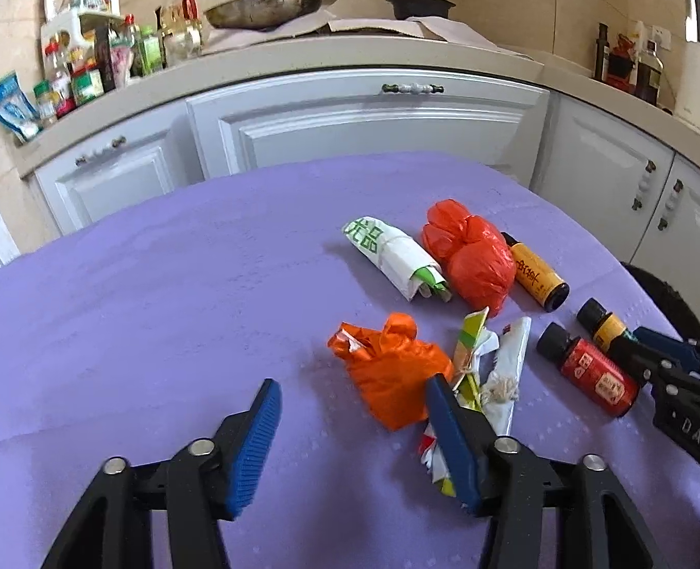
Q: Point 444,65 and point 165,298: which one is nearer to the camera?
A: point 165,298
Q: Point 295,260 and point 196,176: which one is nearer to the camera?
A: point 295,260
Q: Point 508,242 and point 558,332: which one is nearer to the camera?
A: point 558,332
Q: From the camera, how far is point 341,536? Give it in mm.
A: 97 mm
